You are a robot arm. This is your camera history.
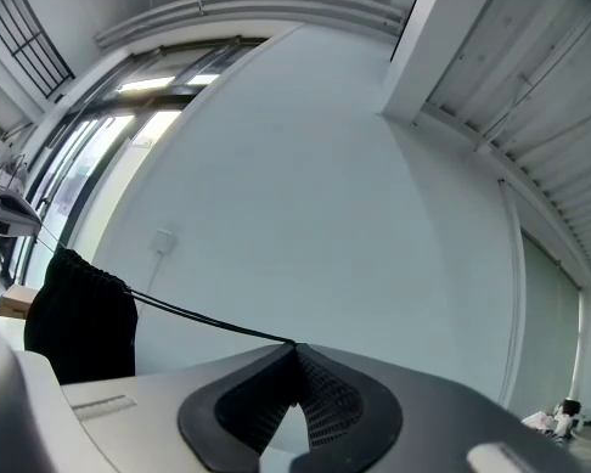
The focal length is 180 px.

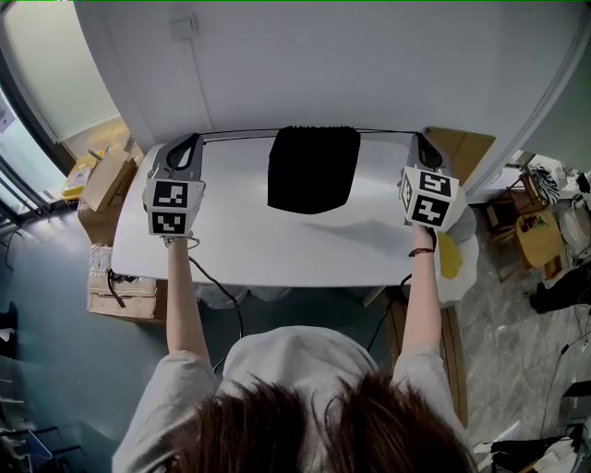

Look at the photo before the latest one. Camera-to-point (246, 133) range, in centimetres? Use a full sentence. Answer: The picture puts point (246, 133) at a depth of 89.5cm.
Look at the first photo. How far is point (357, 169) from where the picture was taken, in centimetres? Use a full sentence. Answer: The camera sees point (357, 169) at a depth of 85.2cm.
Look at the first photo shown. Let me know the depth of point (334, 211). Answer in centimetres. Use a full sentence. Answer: The distance between the lens and point (334, 211) is 76.6cm.
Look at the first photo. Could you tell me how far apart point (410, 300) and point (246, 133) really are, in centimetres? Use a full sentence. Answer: In the real scene, point (410, 300) and point (246, 133) are separated by 111.9cm, point to point.
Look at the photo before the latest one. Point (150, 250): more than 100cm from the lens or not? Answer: No
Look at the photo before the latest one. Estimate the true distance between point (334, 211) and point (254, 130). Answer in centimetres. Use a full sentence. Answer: In the real scene, point (334, 211) and point (254, 130) are separated by 61.0cm, point to point.
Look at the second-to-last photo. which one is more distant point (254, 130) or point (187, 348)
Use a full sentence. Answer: Of point (254, 130) and point (187, 348), the one sitting further away is point (254, 130).
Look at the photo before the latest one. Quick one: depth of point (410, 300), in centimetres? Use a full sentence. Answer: Looking through the camera, point (410, 300) is about 65.8cm away.
